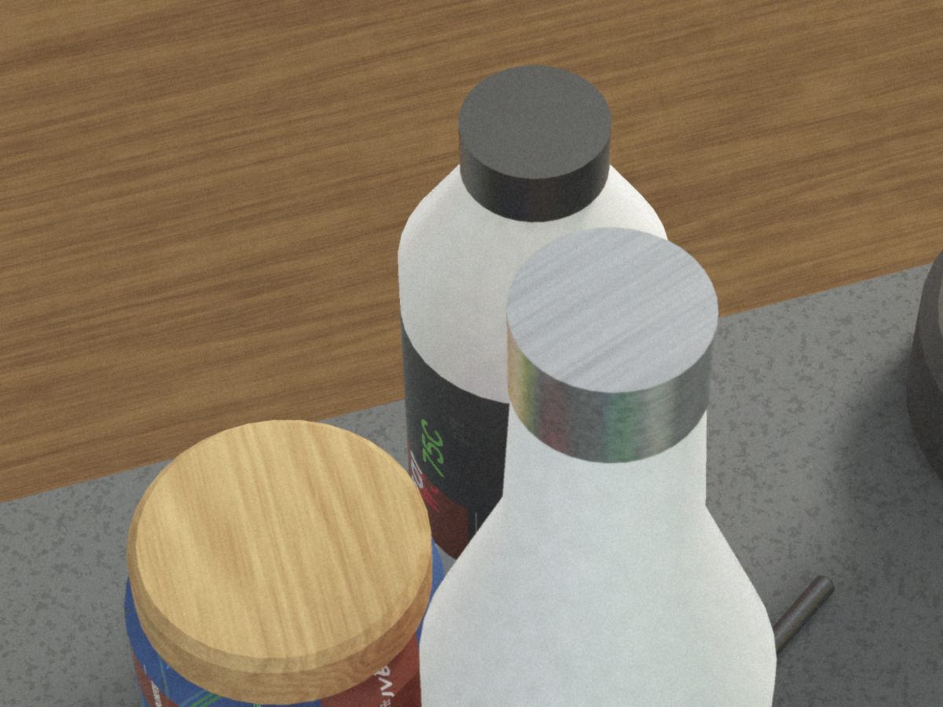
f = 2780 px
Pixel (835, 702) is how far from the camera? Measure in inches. About 24.4 inches.
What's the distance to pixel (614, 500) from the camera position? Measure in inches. About 16.0 inches.
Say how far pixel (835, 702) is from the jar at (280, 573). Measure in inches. About 6.4 inches.
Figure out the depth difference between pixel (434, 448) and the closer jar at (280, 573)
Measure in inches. About 3.4 inches.
